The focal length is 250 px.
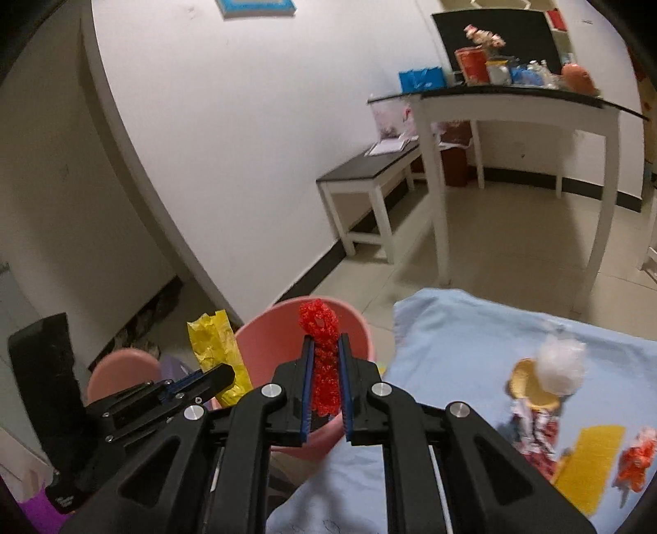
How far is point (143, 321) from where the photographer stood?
1568 mm

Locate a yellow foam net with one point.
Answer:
[591, 460]

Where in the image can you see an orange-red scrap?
(637,458)

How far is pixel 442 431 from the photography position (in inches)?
2.42

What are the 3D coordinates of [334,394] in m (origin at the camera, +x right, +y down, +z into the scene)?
(0.004, 0.064, 0.130)

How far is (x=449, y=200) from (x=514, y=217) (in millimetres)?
467

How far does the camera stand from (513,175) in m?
1.316

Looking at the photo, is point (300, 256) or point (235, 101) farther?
point (300, 256)

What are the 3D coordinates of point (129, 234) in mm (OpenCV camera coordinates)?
(-1467, -330, 1440)

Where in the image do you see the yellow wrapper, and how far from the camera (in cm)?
(218, 349), 17.6 cm

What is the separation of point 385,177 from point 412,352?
2.919 ft

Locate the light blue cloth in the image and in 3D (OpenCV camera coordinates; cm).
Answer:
[472,341], at (16.9, 7.3, 25.2)

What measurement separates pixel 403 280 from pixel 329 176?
57.3 centimetres

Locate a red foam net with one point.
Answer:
[322, 357]

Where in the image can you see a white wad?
[561,366]

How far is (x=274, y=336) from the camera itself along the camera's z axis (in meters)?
0.392

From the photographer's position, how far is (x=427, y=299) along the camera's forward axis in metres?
0.314

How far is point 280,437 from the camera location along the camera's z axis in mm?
67

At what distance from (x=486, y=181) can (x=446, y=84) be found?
0.762m

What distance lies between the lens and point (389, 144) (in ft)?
4.166

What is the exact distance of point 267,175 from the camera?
92.2 cm

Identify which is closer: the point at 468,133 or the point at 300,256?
the point at 300,256

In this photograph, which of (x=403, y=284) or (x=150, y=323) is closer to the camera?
(x=403, y=284)
